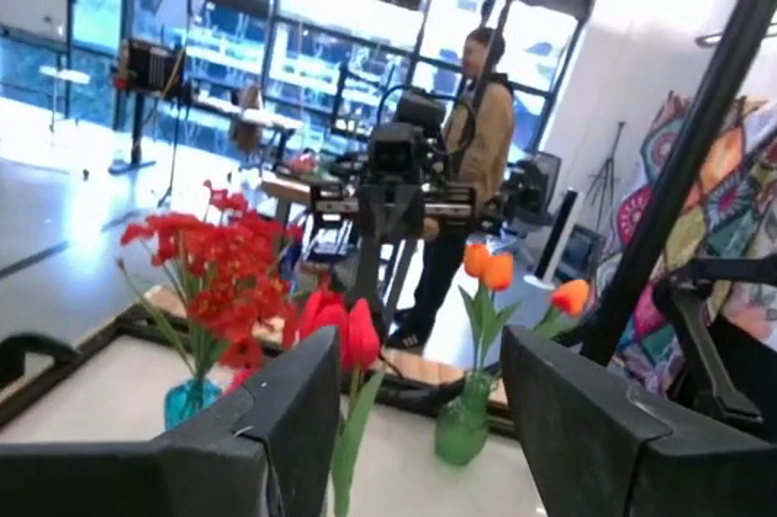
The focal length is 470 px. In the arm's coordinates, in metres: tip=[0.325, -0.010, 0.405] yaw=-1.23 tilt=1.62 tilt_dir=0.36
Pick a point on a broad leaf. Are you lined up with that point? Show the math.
Broad leaf: pixel (349, 439)
Spot straight below the gripper: below the image
Offset right in the image ≈ 0.011 m
Offset up in the image ≈ 0.170 m
Image right, in the arm's axes = (cos(yaw), sin(yaw)) = (cos(-1.23), sin(-1.23)) = (0.334, -0.942)
Image up, in the arm's axes = (-sin(yaw), cos(yaw)) = (0.942, 0.334)
Move = offset right × image right + offset up × image up = 0.011 × (0.334, -0.942) + 0.170 × (0.942, 0.334) = (0.164, 0.046) m
Target = tip + move = (0.325, -0.010) + (0.164, 0.046) = (0.489, 0.036) m
Length of the move = √(0.164² + 0.046²) = 0.170 m
Lined up (within 0.02 m)? 0.170 ≥ 0.02, so no
